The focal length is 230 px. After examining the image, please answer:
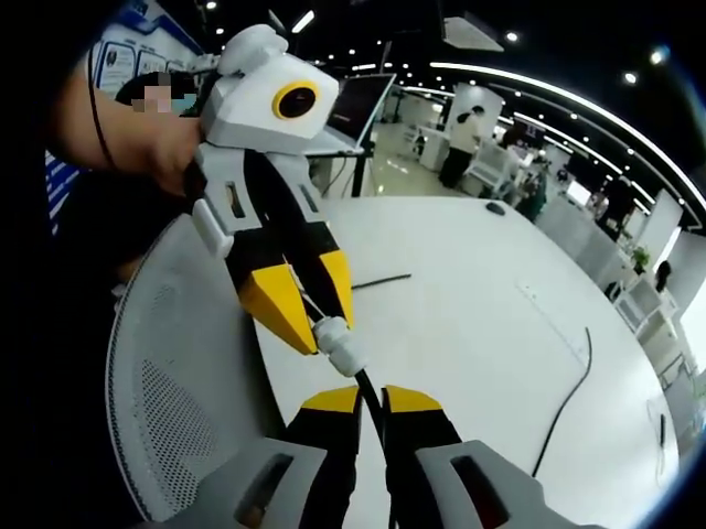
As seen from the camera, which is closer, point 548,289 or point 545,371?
point 545,371

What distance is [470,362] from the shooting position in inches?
12.82

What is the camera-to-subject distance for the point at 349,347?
0.109m

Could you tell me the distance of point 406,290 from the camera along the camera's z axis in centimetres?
42.1

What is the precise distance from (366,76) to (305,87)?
0.652m

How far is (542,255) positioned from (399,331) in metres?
0.712

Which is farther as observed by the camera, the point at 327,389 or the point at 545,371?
the point at 545,371

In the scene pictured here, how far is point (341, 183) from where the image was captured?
2.084 meters

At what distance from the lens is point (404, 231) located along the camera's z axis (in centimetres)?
57.4

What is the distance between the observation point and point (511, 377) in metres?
0.308

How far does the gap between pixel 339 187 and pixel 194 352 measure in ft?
6.872

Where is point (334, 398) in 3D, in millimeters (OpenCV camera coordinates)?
(-12, 52, 87)

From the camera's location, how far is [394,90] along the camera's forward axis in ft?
14.567

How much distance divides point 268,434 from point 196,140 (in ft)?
0.962

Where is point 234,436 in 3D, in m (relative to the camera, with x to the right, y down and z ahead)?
(-0.144, 0.184, 0.184)

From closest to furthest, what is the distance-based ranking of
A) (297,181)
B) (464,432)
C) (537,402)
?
1. (297,181)
2. (464,432)
3. (537,402)

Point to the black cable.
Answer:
(370, 400)

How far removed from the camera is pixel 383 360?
0.309 m
